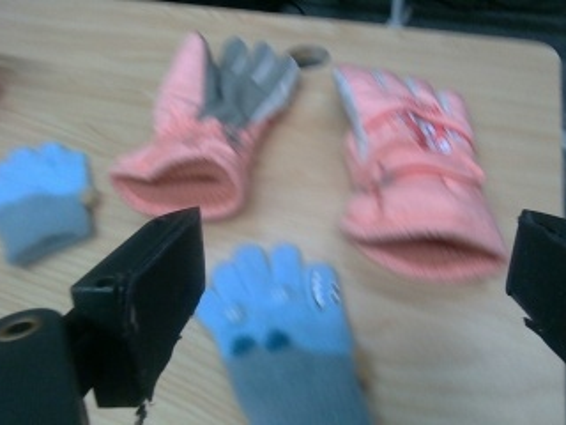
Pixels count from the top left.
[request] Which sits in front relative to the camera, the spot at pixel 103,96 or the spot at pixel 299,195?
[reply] The spot at pixel 299,195.
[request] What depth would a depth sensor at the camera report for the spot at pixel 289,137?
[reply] 335 millimetres.
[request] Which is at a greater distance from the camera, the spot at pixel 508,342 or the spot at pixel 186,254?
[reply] The spot at pixel 508,342.
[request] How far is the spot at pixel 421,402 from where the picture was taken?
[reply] 192 millimetres.
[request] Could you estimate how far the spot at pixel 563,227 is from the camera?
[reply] 75 millimetres.
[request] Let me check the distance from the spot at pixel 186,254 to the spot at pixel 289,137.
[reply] 262 millimetres.
